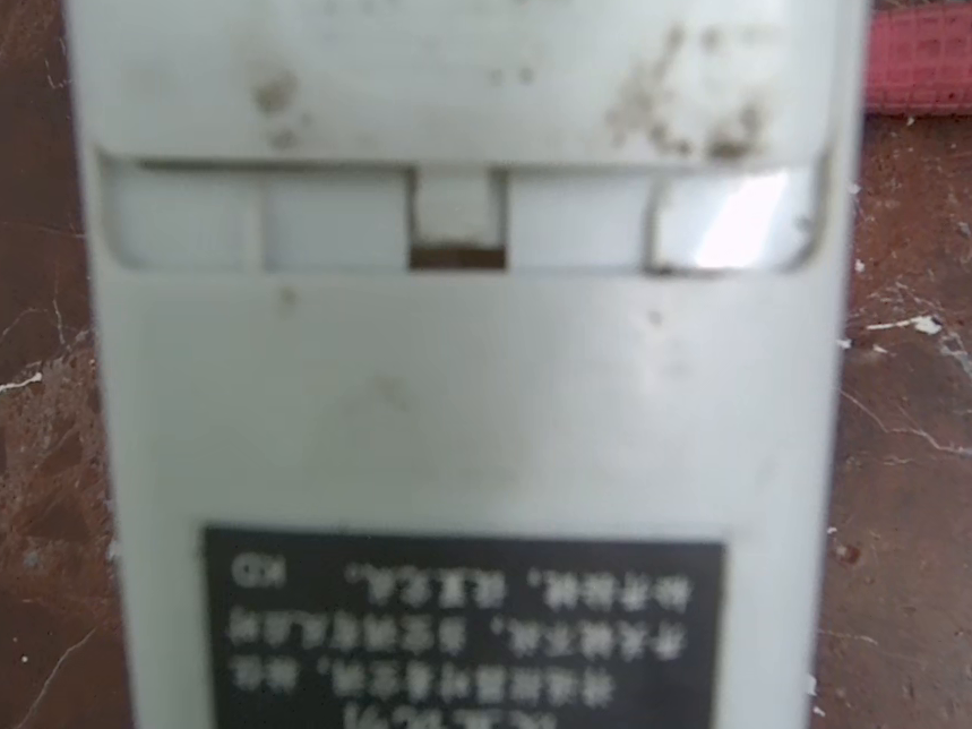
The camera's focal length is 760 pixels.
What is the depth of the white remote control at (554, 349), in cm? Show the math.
Actual size ≈ 5.2 cm
Edge pixels: (97, 349), (841, 349)
Size in the image = 841 − 97 = 744 px
Distance = focal length × actual size ÷ size in the image = 760 × 5.2 ÷ 744 = 5.3 cm
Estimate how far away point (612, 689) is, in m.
0.054
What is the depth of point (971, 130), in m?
0.176
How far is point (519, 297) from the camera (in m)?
0.050
